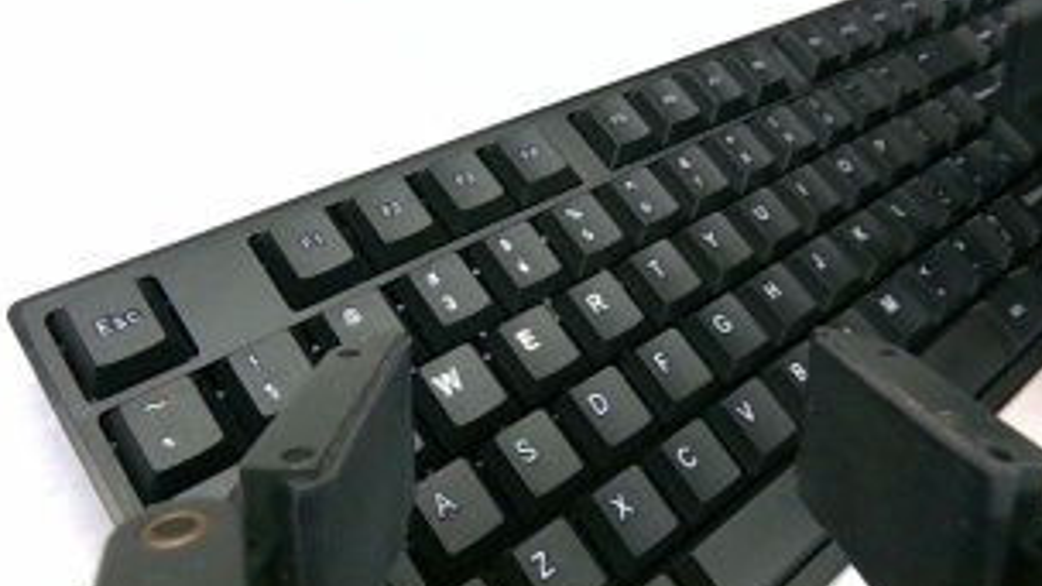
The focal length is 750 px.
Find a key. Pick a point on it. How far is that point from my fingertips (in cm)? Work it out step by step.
Where the fingertips would meet: at (611, 382), depth: about 11.4 cm
Key: at (118, 327), depth: about 13.0 cm
Forward = object depth - fingertip depth = 13.0 - 11.4 = 1.6 cm
Right of the fingertips: about -8.5 cm
Down from the fingertips: about -0.8 cm
Straight-line distance = sqrt(forward^2 + right^2 + down^2) = sqrt(1.6^2 + (-8.5)^2 + (-0.8)^2) = 8.7 cm
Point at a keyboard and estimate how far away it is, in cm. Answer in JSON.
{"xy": [604, 255], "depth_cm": 17.0}
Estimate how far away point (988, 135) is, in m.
0.24
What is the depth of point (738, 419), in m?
0.16
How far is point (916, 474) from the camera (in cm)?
7.8
